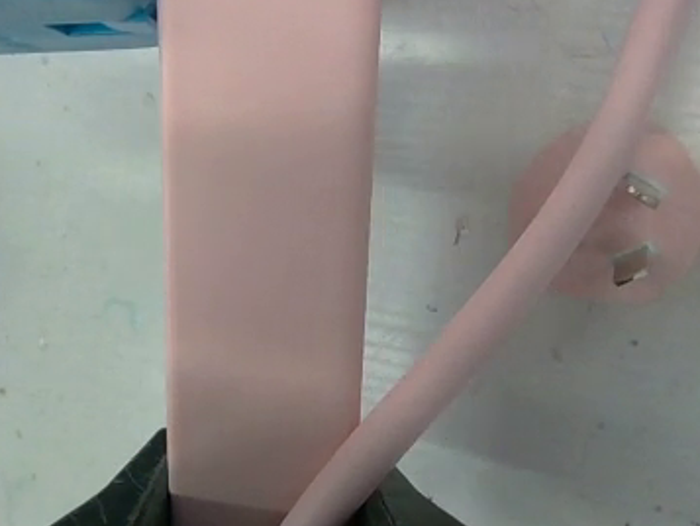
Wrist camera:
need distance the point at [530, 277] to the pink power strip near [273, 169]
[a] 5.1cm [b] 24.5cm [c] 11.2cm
[a] 5.1cm
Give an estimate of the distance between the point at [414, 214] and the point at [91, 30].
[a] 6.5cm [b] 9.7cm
[b] 9.7cm
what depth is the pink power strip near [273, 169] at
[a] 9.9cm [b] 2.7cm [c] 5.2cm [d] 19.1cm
[a] 9.9cm
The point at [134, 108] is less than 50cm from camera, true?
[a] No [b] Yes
[b] Yes
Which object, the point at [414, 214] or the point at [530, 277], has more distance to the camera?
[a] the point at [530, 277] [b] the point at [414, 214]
[b] the point at [414, 214]
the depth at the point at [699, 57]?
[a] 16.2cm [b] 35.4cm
[a] 16.2cm
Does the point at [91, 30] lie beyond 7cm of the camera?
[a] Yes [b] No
[a] Yes
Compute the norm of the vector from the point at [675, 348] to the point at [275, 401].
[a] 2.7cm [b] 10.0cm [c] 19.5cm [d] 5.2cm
[b] 10.0cm
